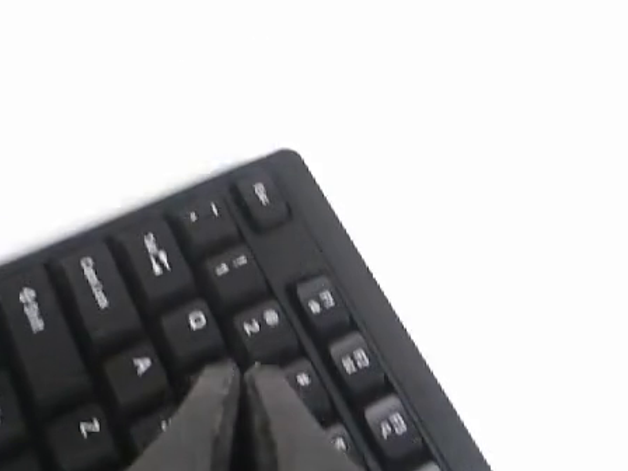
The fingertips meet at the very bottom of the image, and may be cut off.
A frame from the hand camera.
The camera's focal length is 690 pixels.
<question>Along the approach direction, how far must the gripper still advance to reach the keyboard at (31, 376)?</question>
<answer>0.063m</answer>
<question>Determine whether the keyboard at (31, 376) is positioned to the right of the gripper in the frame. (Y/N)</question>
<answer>N</answer>
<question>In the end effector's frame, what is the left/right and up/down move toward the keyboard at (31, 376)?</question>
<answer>0.055m left; 0.021m down</answer>
